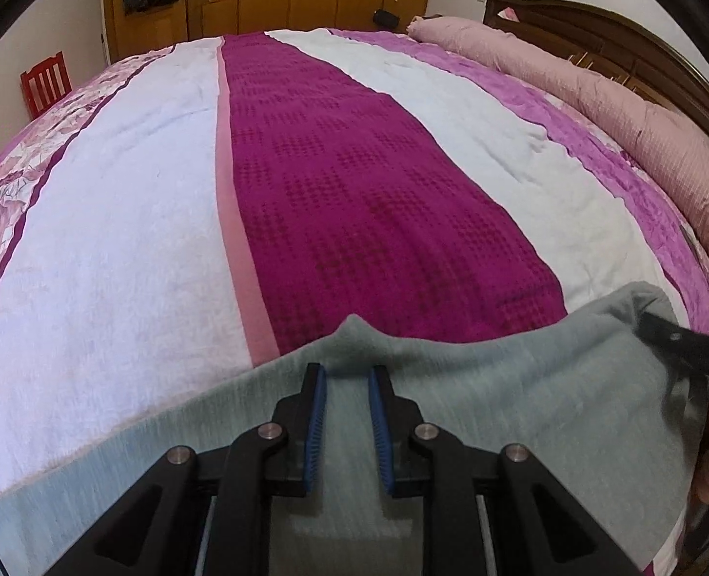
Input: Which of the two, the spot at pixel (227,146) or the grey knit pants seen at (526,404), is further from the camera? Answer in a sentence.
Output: My answer is the spot at pixel (227,146).
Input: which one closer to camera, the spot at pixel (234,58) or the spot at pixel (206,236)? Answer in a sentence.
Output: The spot at pixel (206,236) is in front.
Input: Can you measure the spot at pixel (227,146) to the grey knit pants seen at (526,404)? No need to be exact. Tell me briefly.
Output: Roughly 25 centimetres in a straight line.
